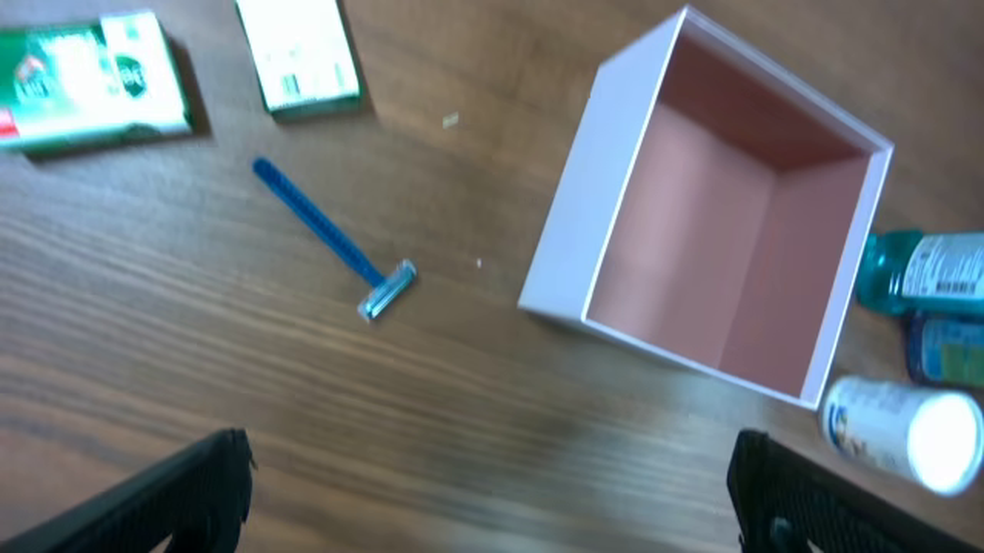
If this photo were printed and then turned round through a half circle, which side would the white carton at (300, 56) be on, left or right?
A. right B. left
A
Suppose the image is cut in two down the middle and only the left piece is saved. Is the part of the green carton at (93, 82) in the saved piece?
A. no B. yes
B
